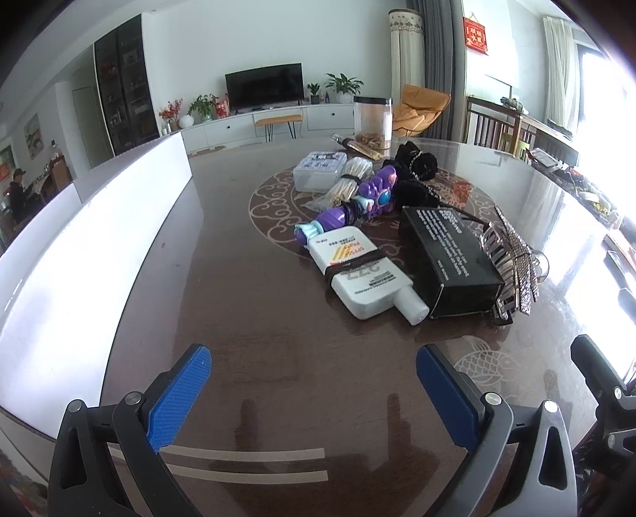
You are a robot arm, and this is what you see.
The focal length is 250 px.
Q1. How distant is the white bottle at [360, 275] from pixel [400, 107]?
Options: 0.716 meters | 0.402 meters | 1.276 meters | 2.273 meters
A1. 2.273 meters

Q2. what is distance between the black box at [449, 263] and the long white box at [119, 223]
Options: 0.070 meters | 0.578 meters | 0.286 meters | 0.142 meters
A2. 0.286 meters

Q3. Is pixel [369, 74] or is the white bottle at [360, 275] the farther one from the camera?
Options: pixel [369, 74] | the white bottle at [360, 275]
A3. pixel [369, 74]

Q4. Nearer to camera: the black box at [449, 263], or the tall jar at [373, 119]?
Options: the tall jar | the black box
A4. the black box

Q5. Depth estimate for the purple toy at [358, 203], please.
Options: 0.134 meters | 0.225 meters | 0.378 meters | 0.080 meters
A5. 0.225 meters

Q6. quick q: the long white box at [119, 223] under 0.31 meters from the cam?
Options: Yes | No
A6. Yes

